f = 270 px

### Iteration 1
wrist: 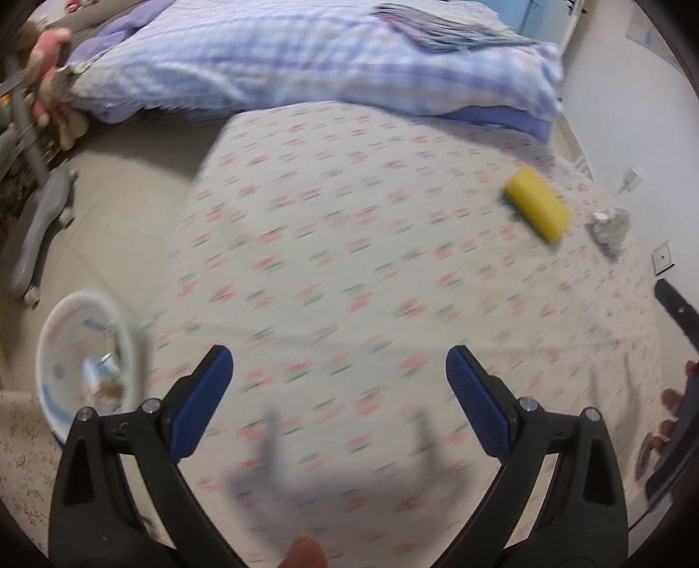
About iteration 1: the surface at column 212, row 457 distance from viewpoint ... 15 centimeters.

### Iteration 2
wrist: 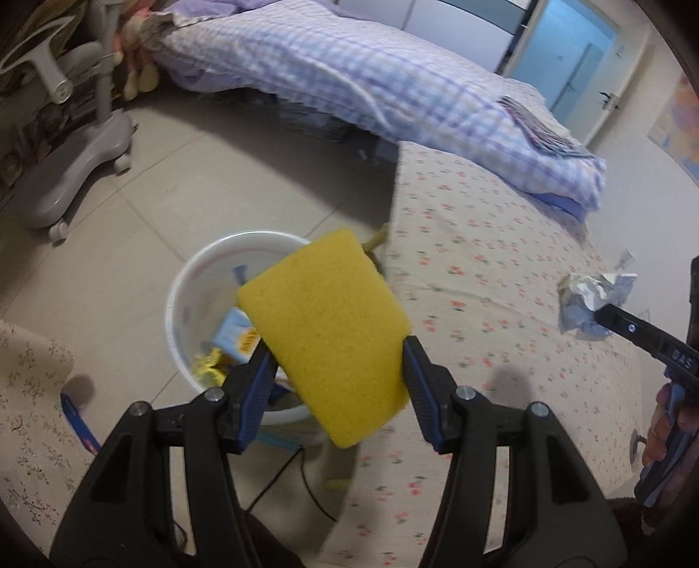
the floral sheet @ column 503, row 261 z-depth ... 32 centimeters.
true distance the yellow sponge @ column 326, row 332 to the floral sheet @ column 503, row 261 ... 31 centimeters.
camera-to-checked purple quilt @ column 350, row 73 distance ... 49 centimeters.
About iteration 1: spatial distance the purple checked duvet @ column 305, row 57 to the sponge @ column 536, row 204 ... 39 centimeters.
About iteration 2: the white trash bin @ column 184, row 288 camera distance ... 22 centimeters.
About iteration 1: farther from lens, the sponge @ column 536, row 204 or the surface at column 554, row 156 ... The surface at column 554, row 156.
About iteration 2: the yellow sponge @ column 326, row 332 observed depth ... 11 centimeters.
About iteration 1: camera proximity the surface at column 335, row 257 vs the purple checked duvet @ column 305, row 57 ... The surface at column 335, row 257.
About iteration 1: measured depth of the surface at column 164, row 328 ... 20 centimeters.
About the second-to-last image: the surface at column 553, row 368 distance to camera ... 18 centimeters.
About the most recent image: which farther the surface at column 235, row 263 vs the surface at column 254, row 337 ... The surface at column 235, row 263.
